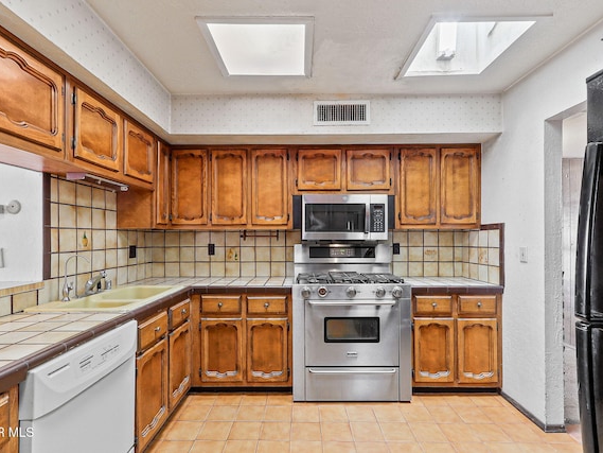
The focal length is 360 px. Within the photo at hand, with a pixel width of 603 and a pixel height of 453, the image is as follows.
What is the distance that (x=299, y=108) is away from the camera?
274cm

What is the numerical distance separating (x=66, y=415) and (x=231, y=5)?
6.03ft

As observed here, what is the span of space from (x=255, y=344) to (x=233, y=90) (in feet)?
6.30

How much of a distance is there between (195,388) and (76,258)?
1.34 meters

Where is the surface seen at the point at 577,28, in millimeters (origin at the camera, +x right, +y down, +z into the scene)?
(1417, -1019, 1862)

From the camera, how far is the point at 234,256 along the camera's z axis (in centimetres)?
335

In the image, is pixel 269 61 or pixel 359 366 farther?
pixel 359 366

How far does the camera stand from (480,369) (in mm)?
2794

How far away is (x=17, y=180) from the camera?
184cm

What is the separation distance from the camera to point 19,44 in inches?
55.9

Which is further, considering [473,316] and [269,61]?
[473,316]

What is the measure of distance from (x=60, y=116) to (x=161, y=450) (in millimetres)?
1884

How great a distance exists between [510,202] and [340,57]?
1.60 metres

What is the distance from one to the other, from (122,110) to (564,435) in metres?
3.39

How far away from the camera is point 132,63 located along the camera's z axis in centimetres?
212

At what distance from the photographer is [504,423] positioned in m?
2.38

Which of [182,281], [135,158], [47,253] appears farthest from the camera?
[182,281]

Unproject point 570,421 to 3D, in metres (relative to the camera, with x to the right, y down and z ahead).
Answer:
(1.77, 1.28, 2.38)

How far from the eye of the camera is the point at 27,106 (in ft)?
4.73

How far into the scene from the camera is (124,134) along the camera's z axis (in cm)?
225

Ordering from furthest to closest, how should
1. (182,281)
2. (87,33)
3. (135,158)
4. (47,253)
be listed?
(182,281) > (135,158) > (47,253) > (87,33)

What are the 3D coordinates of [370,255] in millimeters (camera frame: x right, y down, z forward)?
(621, 258, 3251)
